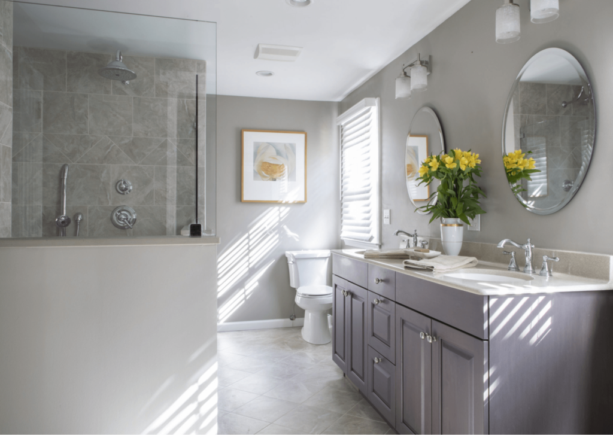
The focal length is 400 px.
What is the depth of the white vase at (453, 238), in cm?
209.8
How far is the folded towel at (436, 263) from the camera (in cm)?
185.6
